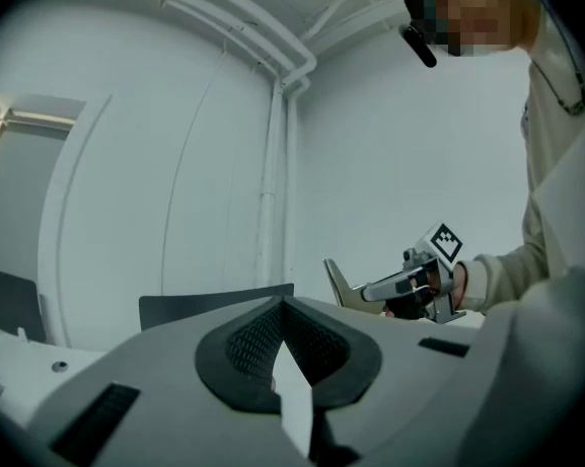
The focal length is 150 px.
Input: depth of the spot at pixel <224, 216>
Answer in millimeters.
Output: 759
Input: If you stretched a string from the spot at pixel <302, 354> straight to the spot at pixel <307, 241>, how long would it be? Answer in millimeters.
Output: 1043
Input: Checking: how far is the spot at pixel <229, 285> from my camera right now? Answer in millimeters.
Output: 760
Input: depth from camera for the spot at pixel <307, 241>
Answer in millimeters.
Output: 1119
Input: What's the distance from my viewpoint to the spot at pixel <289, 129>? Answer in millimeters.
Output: 1152
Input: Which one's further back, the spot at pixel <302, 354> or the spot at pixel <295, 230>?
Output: spot at pixel <295, 230>
